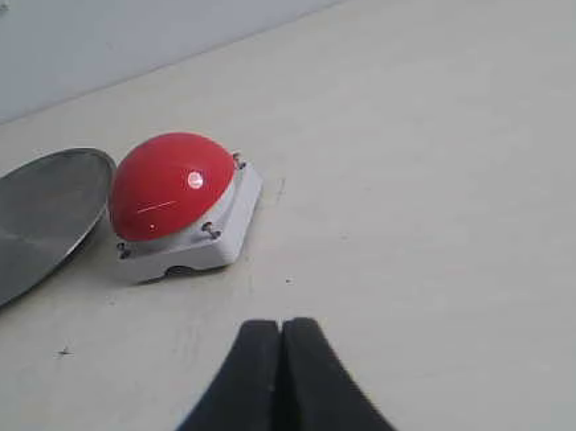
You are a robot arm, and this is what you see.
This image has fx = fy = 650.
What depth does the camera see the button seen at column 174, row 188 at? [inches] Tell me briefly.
Roughly 15.9 in.
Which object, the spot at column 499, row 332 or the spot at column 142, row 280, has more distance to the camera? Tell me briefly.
Farther: the spot at column 142, row 280
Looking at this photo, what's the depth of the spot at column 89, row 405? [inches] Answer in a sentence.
The camera is 15.1 in from the spot at column 89, row 405.
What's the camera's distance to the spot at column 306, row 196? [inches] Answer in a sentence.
The spot at column 306, row 196 sits about 17.5 in away.
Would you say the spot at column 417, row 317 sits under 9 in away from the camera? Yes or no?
no
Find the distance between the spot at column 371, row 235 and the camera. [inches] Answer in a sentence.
That's 15.4 in.
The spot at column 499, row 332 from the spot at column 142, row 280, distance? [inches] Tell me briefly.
roughly 9.4 in
